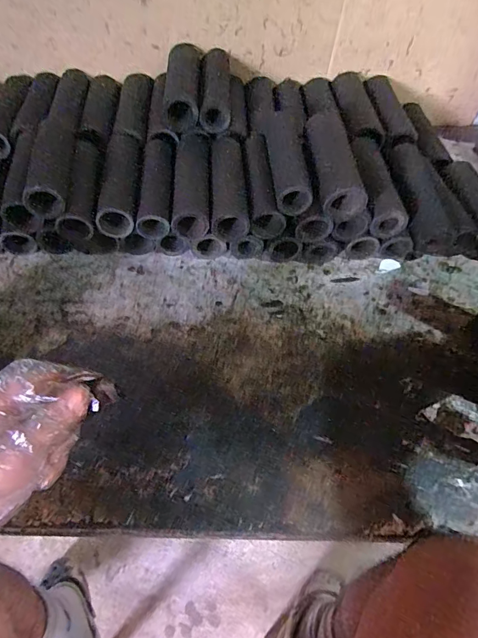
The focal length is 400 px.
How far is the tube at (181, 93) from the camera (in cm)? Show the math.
Edge pixels: (186, 43), (179, 132)
Physical size: about 15.1 cm
Apparent size = sqrt((186 - 179)^2 + (132 - 43)^2) = 89 px
Distance = focal length * physical size / apparent size = 400 * 15.1 / 89 = 67.9 cm
